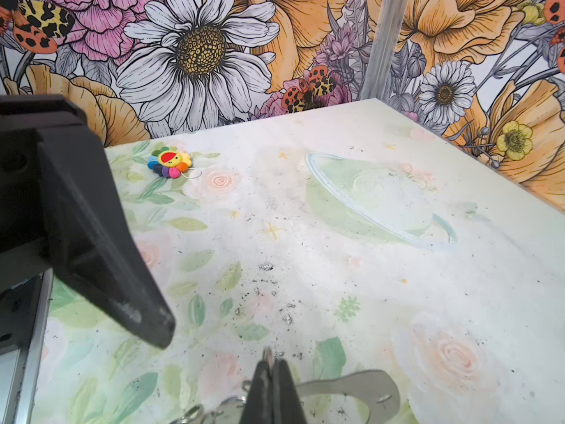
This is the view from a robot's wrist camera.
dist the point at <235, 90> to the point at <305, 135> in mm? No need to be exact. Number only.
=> 195
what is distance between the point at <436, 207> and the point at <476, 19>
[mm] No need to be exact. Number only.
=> 365
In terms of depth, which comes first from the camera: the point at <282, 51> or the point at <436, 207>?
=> point at <436, 207>
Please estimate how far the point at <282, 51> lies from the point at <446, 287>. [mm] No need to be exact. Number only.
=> 546
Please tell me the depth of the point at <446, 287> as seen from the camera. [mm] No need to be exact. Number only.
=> 342
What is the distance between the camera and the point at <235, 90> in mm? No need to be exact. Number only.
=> 631
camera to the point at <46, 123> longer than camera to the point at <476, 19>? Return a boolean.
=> False
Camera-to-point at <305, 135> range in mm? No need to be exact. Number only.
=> 589
